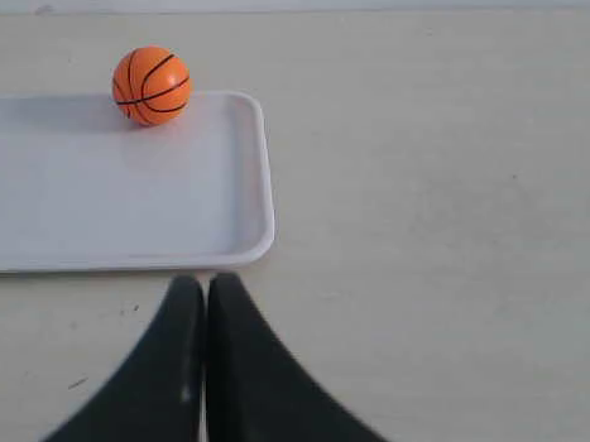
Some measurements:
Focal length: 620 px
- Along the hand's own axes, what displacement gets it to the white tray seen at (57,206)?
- Move 9.5cm to the left, 10.4cm down and 27.3cm forward.
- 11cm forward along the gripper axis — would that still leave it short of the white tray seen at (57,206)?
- yes
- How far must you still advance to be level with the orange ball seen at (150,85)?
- I'd say 33.5cm.
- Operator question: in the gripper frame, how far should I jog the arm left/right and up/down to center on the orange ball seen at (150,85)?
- It's 3.7cm to the left and 3.8cm down.
